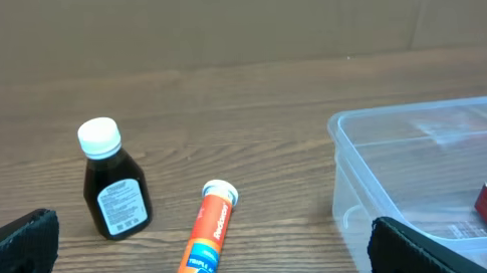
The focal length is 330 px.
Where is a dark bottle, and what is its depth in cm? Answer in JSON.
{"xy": [116, 194], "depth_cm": 26.9}
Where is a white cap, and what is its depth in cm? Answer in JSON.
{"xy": [98, 135], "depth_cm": 25.1}
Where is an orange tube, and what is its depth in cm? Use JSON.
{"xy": [199, 262], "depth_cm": 23.8}
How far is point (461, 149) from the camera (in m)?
0.289
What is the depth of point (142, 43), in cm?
58.7
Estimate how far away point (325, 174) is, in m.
0.347
